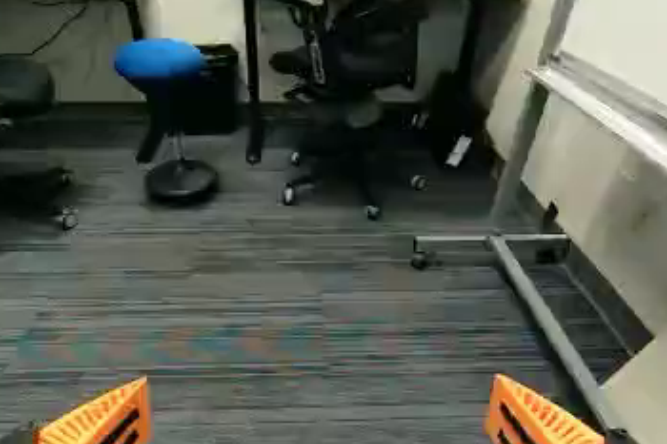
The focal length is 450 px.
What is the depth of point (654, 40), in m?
0.87
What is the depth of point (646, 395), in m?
1.07
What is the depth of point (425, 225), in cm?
187.5
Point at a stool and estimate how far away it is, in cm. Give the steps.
Pixel: (159, 65)
Edges: (157, 38), (176, 204)
Size in pixels = √((176 - 157)² + (204 - 38)²) = 167 px
Physical size ≈ 62.6 cm
Distance from the camera = focal length × physical size / size in pixels = 450 × 62.6 / 167 = 168.7 cm
